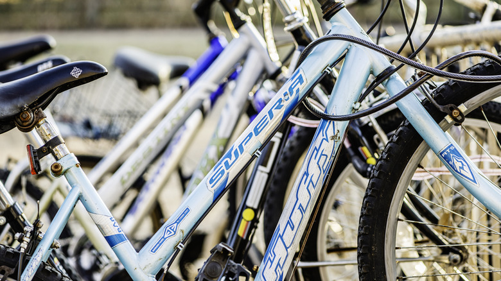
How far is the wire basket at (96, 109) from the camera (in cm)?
348.5
